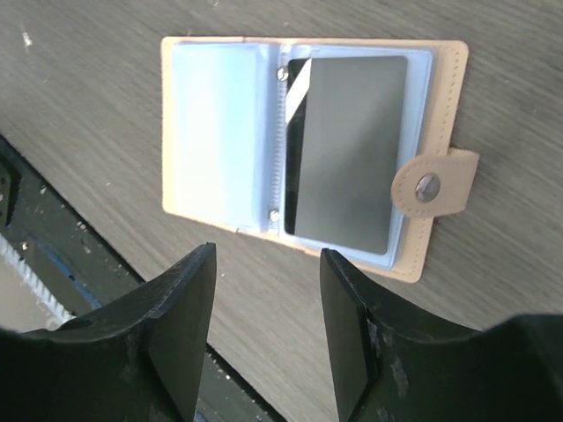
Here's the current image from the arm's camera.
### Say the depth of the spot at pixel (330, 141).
17.7 centimeters

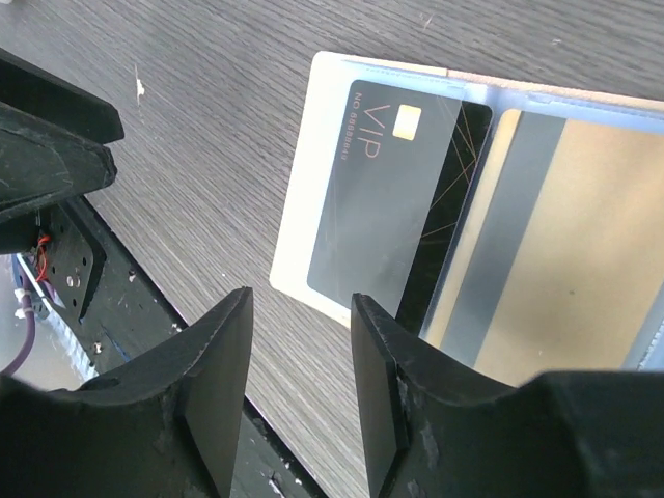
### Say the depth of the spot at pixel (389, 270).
17.9 centimeters

